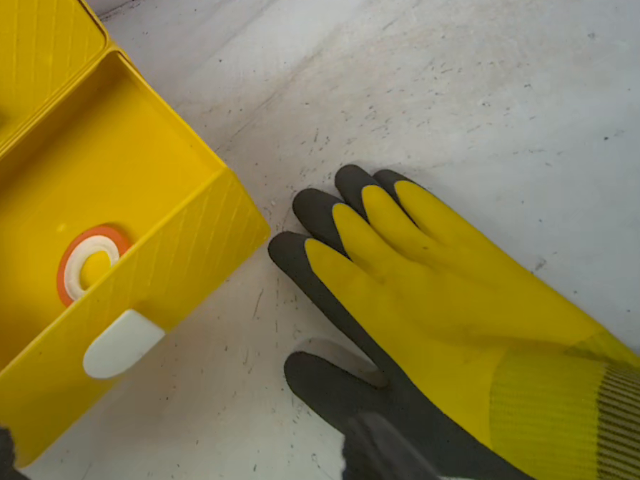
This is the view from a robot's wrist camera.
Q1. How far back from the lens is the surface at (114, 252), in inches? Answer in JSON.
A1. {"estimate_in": 10.9}

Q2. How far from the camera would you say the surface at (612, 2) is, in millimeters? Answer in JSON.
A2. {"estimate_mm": 366}

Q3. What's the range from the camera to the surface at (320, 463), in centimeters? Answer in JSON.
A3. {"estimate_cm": 29.1}

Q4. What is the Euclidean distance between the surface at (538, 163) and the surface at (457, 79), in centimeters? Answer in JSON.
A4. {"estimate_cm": 7.8}

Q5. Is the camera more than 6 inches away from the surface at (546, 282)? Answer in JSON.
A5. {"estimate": true}

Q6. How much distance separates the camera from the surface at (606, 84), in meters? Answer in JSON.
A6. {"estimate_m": 0.344}

